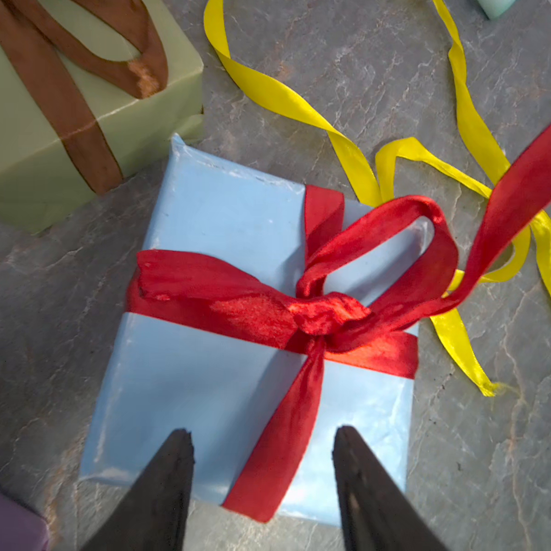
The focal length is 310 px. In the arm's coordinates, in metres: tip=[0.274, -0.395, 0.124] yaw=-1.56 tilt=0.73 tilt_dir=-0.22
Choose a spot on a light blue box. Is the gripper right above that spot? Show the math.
Light blue box: at (218, 390)
Going straight down, the gripper lands at: (245, 428)
Gap right in the image ≈ -0.011 m
Gap up in the image ≈ 0.013 m
Image right, in the arm's axes = (cos(yaw), sin(yaw)) = (cos(-1.56), sin(-1.56)) = (0.011, -1.000)
Image up, in the arm's axes = (-sin(yaw), cos(yaw)) = (1.000, 0.011)
Move = gap right * image right + gap up * image up = -0.011 * (0.011, -1.000) + 0.013 * (1.000, 0.011) = (0.013, 0.011) m
Target = tip + move = (0.274, -0.395) + (0.013, 0.011) = (0.287, -0.384) m
Length of the move = sqrt(0.013^2 + 0.011^2) = 0.017 m
Lined up (within 0.02 m)? 0.017 < 0.02, so yes
